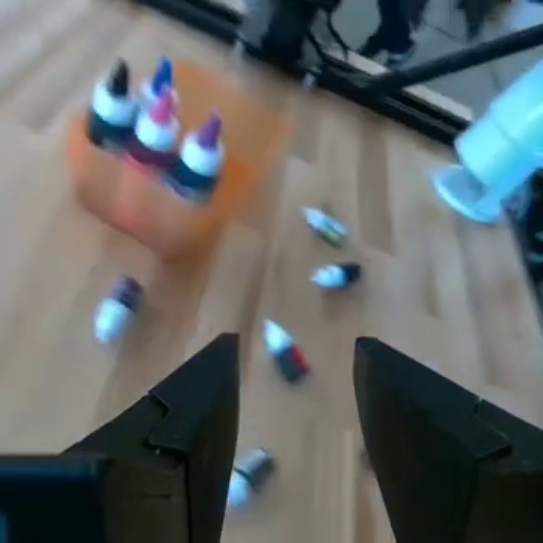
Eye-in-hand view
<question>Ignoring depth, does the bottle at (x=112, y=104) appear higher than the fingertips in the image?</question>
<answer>Yes.</answer>
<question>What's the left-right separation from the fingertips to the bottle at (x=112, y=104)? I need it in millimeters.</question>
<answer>114 millimeters to the left.</answer>
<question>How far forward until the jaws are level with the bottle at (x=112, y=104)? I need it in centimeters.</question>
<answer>About 25.9 centimeters.</answer>
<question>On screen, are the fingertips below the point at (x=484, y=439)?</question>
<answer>No.</answer>
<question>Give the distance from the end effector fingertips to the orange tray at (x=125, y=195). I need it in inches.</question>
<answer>About 11.4 inches.</answer>
